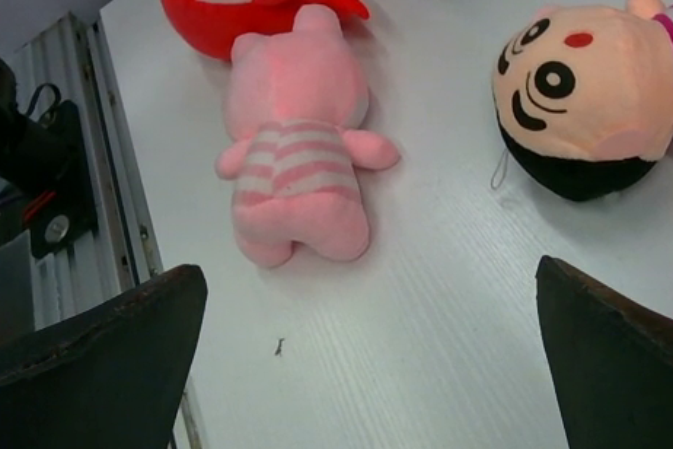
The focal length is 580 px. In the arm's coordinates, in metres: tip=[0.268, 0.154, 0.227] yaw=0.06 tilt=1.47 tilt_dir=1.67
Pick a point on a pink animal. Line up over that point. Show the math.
Pink animal: pixel (296, 96)
Where the gripper would land: (514, 433)
Gap right in the picture ≈ -0.112 m
Gap up in the picture ≈ 0.218 m
Picture right, in the arm's axes = (cos(yaw), sin(yaw)) = (cos(0.06), sin(0.06)) = (0.998, 0.060)
Picture up, in the arm's axes = (-sin(yaw), cos(yaw)) = (-0.060, 0.998)
Move = gap right · picture right + gap up · picture up = -0.112 · (0.998, 0.060) + 0.218 · (-0.060, 0.998) = (-0.125, 0.211) m
Target = tip + move = (0.268, 0.154) + (-0.125, 0.211) = (0.143, 0.365) m
Length of the move = √((-0.125)² + 0.211²) = 0.245 m
Lined up already (within 0.02 m)? 0.245 ≥ 0.02, so no
